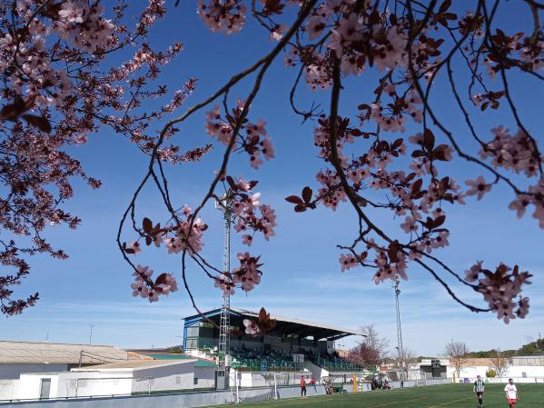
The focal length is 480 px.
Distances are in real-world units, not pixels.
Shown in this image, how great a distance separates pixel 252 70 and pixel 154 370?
26.2 meters

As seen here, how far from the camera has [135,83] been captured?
261 inches

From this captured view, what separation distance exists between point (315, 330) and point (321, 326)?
208 centimetres

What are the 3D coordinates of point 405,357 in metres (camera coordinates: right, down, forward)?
(20.39, 23.44, 72.85)

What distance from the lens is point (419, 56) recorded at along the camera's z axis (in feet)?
11.1

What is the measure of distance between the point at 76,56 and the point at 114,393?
19.4 meters

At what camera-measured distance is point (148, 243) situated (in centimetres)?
275

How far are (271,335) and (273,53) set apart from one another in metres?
43.2

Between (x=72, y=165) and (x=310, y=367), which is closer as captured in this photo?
(x=72, y=165)

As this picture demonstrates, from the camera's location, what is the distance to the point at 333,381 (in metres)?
38.5

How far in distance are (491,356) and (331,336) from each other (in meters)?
37.5

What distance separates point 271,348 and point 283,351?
57.6 inches

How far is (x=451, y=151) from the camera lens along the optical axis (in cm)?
239

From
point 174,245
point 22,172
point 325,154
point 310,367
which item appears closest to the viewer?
point 174,245

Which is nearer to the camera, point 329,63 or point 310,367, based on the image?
point 329,63

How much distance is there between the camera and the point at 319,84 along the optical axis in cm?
365

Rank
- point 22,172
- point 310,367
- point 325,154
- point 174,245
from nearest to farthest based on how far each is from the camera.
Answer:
point 174,245 → point 325,154 → point 22,172 → point 310,367

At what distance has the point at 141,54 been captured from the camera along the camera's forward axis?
24.3ft

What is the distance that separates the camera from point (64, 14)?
2636mm

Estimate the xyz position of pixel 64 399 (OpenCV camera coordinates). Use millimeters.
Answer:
(-6803, 6416, 15686)

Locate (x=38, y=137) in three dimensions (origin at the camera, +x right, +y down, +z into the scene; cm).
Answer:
(-280, -80, 573)

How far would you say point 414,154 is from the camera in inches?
100

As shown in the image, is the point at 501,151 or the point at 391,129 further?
the point at 391,129
